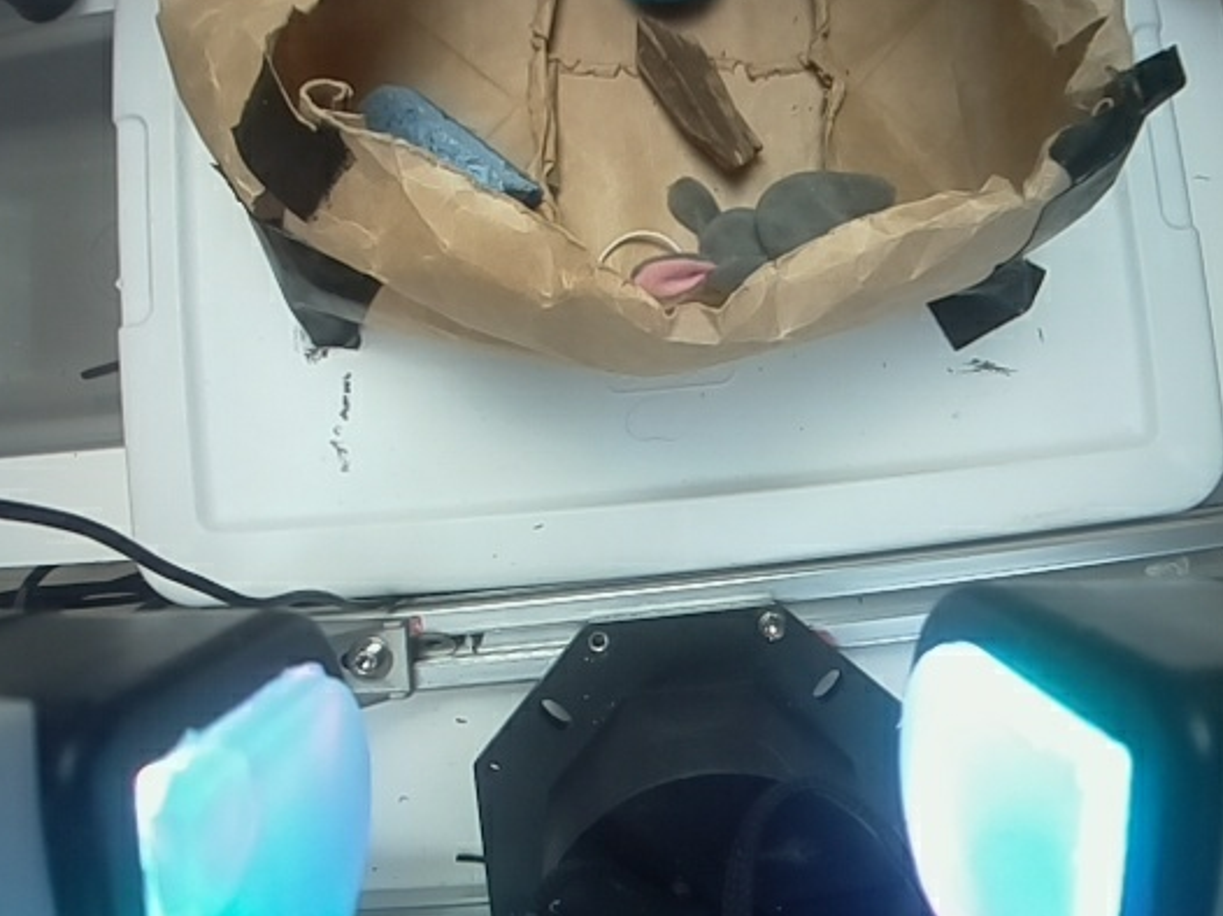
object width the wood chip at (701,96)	2.5 centimeters.
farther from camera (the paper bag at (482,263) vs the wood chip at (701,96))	The wood chip.
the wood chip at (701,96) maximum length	7.1 centimeters.
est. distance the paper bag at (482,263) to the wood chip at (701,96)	15.4 centimeters.
